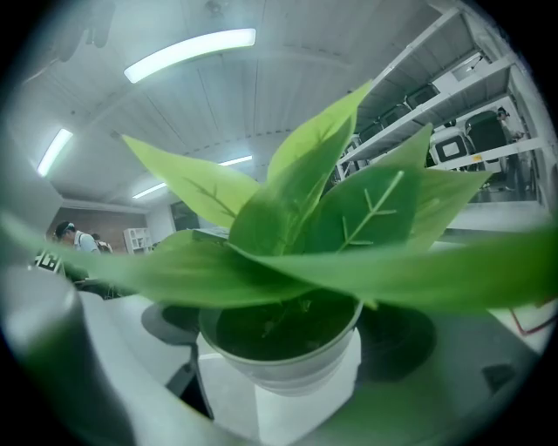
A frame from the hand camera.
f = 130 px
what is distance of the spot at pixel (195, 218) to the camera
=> Depth: 442.5 cm.
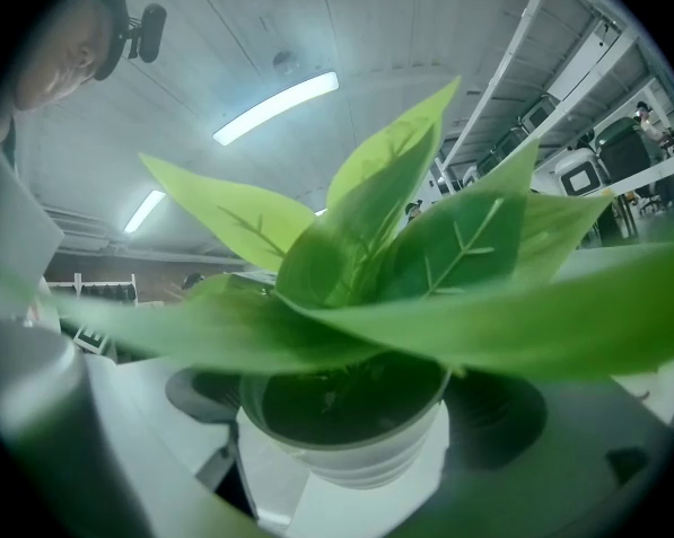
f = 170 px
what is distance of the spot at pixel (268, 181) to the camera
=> Depth: 245.5 cm.
